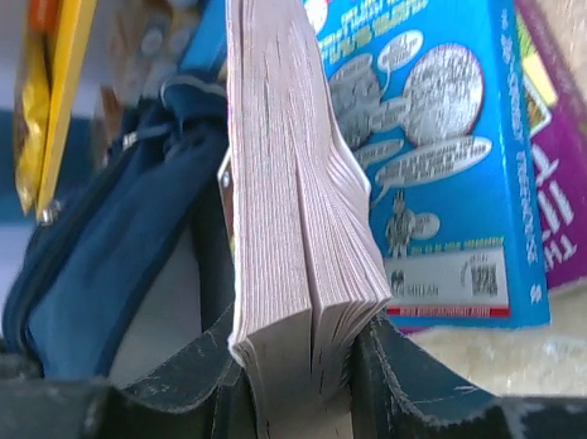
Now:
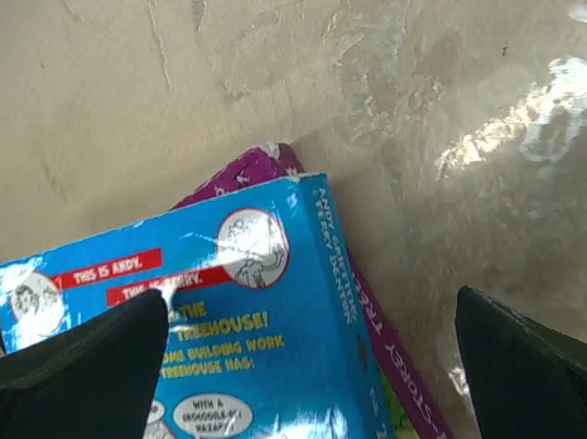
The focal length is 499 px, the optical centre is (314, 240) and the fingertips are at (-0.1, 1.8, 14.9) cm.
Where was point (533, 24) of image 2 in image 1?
out of view
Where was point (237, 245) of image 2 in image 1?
out of view
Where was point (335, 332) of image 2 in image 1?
out of view
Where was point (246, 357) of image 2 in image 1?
out of view
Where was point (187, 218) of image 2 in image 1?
out of view
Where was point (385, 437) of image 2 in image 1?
[509, 46]
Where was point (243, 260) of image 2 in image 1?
out of view
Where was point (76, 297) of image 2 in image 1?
[335, 3]
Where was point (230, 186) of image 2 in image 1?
out of view
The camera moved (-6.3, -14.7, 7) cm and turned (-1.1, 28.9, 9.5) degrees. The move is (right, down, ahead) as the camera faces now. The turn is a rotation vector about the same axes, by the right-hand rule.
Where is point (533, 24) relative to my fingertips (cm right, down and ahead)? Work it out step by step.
In image 1: out of view, so can't triangulate
Depth: about 14.2 cm
Right of the camera = (x - centre x) * depth / focal length = (533 - 314) * 14.2 / 499 = 6.2 cm
Down from the camera = (y - centre y) * depth / focal length = (24 - 240) * 14.2 / 499 = -6.1 cm
Offset = (right, down, depth) - fingertips = (6.2, -6.1, 14.2) - (-0.1, 1.8, 14.9) = (6.3, -7.9, -0.7) cm
Between the fingers? no
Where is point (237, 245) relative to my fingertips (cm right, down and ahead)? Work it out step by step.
In image 1: out of view, so can't triangulate
Depth: about 14.1 cm
Right of the camera = (x - centre x) * depth / focal length = (237 - 314) * 14.1 / 499 = -2.2 cm
Down from the camera = (y - centre y) * depth / focal length = (245 - 240) * 14.1 / 499 = 0.1 cm
Offset = (right, down, depth) - fingertips = (-2.2, 0.1, 14.1) - (-0.1, 1.8, 14.9) = (-2.1, -1.7, -0.8) cm
Between the fingers? maybe
